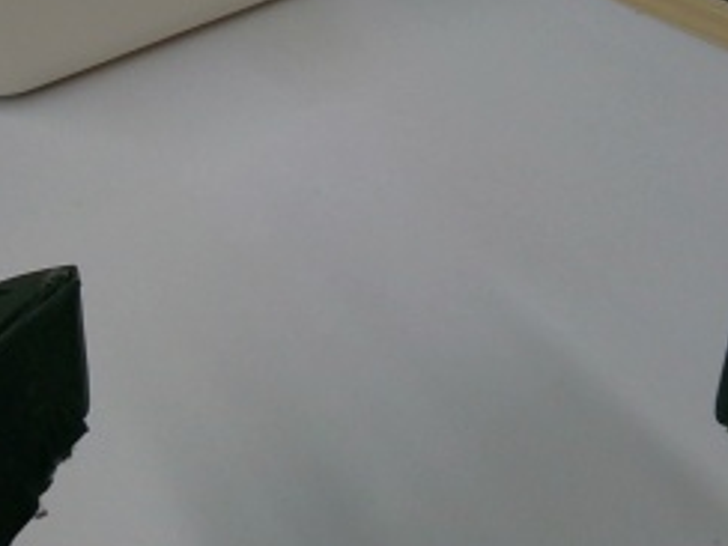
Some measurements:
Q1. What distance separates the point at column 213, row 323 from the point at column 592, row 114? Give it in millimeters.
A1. Approximately 211 mm.

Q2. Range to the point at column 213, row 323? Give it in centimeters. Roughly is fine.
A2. Approximately 24 cm.

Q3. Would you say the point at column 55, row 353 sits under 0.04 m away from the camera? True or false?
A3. False.

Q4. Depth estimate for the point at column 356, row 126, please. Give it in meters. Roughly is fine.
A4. Approximately 0.31 m.

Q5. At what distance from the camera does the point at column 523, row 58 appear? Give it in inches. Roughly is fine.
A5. Approximately 14 in.

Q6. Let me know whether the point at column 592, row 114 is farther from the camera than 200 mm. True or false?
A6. True.

